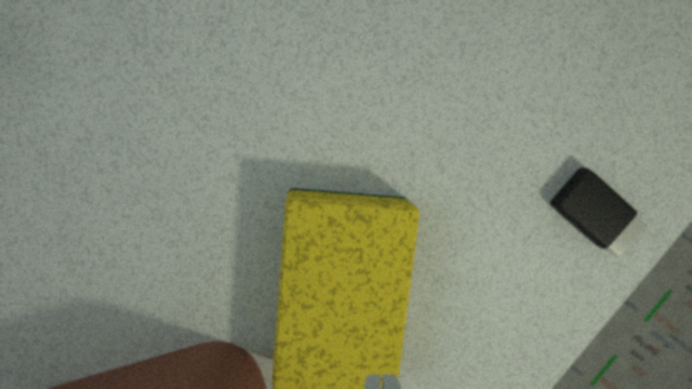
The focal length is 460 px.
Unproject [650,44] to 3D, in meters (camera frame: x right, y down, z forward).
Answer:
(0.175, -0.086, 0.267)

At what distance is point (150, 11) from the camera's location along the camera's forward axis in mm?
241

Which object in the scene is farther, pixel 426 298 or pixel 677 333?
pixel 677 333

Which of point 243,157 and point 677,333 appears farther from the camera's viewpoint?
point 677,333

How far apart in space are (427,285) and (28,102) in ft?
0.797

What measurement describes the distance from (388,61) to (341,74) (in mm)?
27

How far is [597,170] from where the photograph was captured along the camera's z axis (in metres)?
0.278

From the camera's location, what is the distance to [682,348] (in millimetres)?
1212

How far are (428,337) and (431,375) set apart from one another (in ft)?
0.086

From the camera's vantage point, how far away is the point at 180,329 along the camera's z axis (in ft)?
0.899

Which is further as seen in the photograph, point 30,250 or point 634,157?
point 634,157

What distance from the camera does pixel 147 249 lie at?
264mm

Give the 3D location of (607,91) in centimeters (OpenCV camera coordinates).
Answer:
(15.2, -6.0, 27.0)

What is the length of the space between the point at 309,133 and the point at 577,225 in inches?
6.49

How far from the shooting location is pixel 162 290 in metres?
0.269

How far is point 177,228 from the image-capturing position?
0.263 m

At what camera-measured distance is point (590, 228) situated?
0.271 meters

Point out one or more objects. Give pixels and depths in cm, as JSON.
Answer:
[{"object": "sponge", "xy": [343, 287], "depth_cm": 24.6}, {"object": "plug", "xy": [598, 212], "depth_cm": 27.0}]
